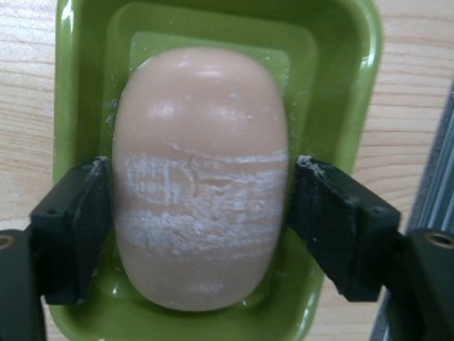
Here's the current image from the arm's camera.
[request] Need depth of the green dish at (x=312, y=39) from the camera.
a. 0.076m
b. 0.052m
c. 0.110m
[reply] c
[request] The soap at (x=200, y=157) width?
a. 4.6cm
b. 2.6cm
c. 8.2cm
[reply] a
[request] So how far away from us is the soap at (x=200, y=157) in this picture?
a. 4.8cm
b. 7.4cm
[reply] b
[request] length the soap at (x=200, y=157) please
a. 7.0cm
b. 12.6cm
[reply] a
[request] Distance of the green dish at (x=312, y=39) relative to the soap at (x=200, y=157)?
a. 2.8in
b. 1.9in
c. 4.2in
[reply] a
